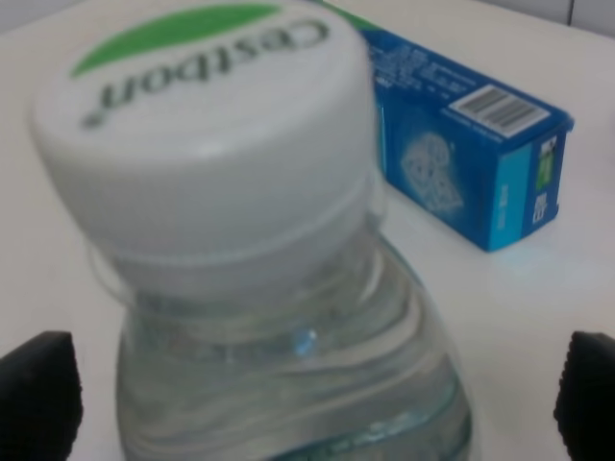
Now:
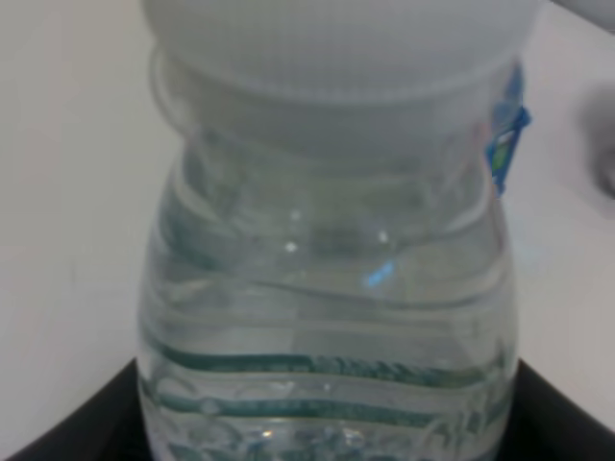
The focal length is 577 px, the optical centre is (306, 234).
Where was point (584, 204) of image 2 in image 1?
out of view
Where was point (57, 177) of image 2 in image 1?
[57, 250]
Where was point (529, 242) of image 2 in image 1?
[599, 259]
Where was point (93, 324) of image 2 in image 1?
[91, 404]
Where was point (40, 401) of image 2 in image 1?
out of view
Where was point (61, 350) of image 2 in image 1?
hidden
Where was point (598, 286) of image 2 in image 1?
out of view
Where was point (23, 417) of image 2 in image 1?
out of view
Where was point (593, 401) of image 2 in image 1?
out of view
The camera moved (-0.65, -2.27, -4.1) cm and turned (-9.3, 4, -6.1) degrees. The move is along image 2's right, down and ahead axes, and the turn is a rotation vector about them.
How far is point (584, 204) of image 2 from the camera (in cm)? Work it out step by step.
Match in image 1: out of view, so can't triangulate
Estimated depth ≈ 31.4 cm
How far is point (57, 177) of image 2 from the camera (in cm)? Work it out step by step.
Match in image 1: (57, 250)
Lens distortion: small
Corrected for the turn = (57, 250) rotated by (9.3, -4, 6.1) degrees = (9, 125)
Parallax in y = 125 − 177 = -52 px
Pixels from centre = 125 − 234 = -109 px
Depth = (focal length × move down − pixels from centre × move ahead) / parallax = (577 × (-2.27) − (-109) × (-4.1)) / (-52) = (-1309.79 − 446.9) / (-52) = -1756.69 / (-52) = 33.8 cm
